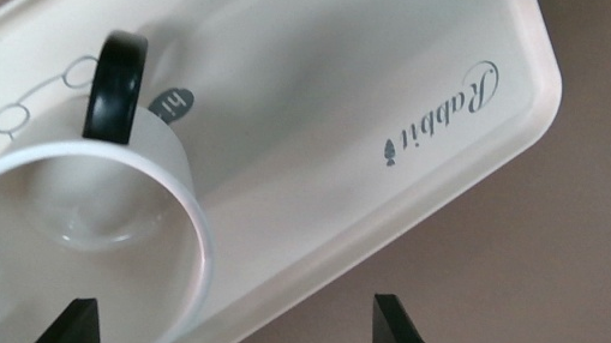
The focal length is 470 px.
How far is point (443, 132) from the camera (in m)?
0.281
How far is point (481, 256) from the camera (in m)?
0.319
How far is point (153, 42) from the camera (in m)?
0.227
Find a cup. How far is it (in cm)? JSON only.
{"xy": [91, 215], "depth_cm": 24.5}
